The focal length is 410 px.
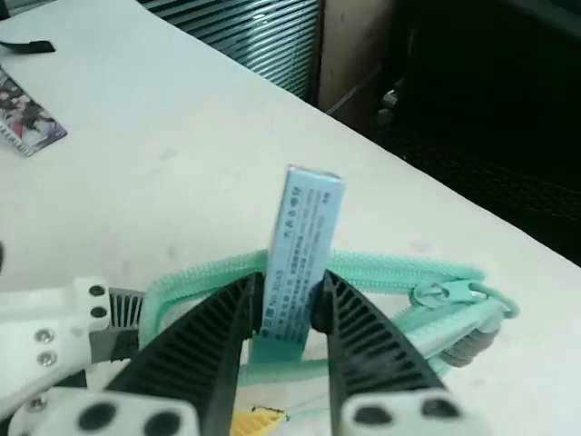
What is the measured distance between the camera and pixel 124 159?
43.0cm

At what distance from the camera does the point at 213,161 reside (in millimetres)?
444

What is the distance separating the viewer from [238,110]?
0.506 metres

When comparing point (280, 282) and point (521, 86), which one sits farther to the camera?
point (521, 86)

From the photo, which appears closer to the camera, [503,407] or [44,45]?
[503,407]

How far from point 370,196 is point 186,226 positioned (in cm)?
19.2

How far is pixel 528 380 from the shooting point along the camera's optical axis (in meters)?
0.332

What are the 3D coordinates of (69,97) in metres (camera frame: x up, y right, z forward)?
(0.142, -0.272, 0.485)

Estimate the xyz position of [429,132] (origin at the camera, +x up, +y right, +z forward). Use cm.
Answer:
(15.2, 23.0, 72.4)

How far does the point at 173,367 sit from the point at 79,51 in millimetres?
589

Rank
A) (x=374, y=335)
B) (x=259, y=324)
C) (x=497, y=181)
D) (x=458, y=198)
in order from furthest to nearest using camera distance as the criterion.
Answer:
(x=497, y=181) → (x=458, y=198) → (x=259, y=324) → (x=374, y=335)

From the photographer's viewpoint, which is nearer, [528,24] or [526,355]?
[526,355]

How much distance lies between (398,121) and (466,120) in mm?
157

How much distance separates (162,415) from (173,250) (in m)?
0.305

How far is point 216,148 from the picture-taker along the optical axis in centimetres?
45.8

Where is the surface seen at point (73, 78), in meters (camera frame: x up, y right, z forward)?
(0.173, -0.280, 0.509)

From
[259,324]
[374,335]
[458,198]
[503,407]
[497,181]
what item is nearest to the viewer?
[374,335]

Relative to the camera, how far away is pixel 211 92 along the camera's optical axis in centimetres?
52.4

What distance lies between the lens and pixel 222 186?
0.421 meters

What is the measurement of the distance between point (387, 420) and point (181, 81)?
532mm

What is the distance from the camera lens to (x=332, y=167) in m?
0.458

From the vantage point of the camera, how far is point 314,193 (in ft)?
0.411

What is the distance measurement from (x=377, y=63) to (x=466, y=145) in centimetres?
102.4
